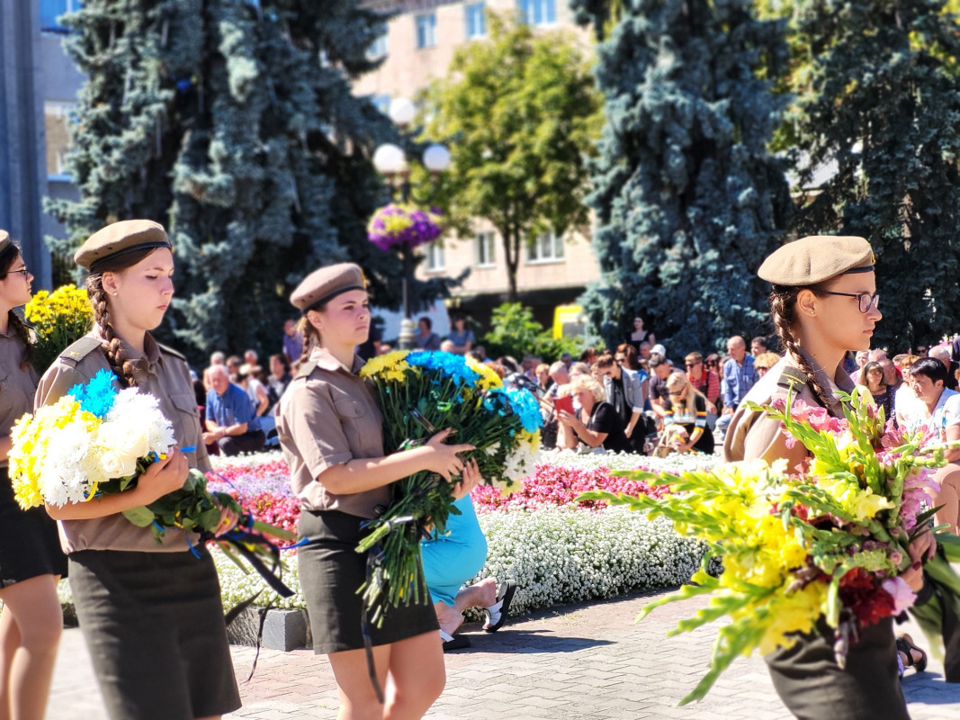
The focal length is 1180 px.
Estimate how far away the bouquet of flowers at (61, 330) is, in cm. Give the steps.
Endpoints: (42, 290), (43, 374)
Real size ≈ 35.1 cm
Size in the image = √((43 - 42)² + (374 - 290)²) = 84 px
Distance = focal length × real size / size in the image = 1180 × 35.1 / 84 = 493.1 cm
